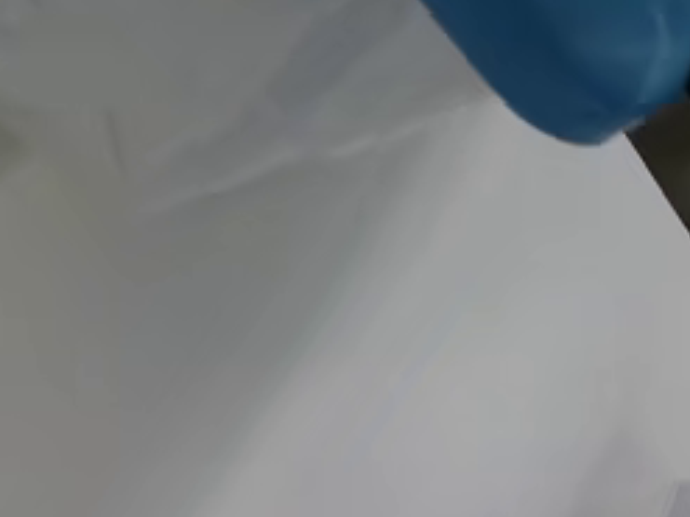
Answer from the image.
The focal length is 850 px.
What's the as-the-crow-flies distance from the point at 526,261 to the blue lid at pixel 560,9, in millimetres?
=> Roughly 345 mm.
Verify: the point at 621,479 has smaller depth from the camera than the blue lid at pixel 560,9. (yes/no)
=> No.
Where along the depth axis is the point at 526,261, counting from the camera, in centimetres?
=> The point at 526,261 sits about 45.1 cm away.
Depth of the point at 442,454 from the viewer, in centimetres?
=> It's about 37.2 cm away.
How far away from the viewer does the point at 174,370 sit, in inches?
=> I'd say 11.8 in.
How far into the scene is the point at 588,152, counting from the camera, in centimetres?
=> 52.4 cm from the camera.
